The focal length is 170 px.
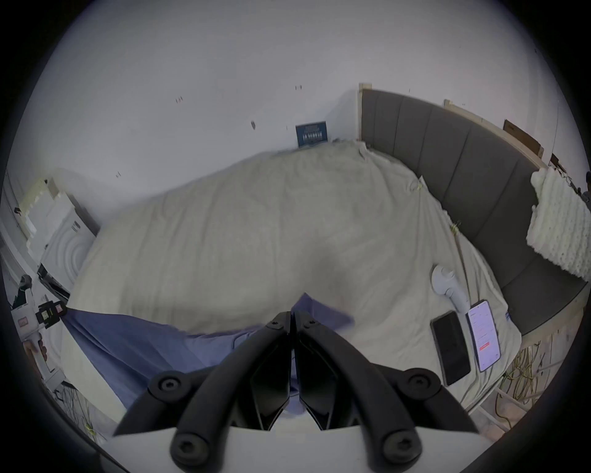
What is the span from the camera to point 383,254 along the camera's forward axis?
0.38 meters

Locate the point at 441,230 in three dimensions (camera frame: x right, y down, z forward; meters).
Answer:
(0.392, -0.017, 0.363)

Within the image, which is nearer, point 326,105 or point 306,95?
point 306,95

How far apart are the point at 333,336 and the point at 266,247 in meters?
0.39

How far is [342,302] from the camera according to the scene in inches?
13.14

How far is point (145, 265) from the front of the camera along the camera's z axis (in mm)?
475

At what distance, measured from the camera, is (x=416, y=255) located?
0.35 m

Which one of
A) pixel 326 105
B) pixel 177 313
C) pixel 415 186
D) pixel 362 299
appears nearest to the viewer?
pixel 362 299

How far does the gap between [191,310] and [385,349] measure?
44.3cm

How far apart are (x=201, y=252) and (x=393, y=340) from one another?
54.0 cm

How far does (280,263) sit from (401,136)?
2.091 ft

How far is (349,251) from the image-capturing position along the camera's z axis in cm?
40.2

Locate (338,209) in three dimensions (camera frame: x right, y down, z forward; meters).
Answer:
(0.124, -0.081, 0.494)

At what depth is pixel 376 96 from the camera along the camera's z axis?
1.848 feet

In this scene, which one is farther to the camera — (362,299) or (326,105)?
(326,105)

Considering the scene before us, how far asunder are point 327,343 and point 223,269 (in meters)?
0.42

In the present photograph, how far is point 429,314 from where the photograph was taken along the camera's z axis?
0.27 metres

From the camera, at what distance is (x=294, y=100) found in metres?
0.73

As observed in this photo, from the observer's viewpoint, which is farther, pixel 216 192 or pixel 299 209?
pixel 216 192

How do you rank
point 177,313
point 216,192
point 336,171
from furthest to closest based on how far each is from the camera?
1. point 216,192
2. point 336,171
3. point 177,313

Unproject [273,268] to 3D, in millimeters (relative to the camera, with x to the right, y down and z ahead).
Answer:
(-52, 76, 409)

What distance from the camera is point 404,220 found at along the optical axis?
0.42 m

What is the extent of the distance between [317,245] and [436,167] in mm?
455
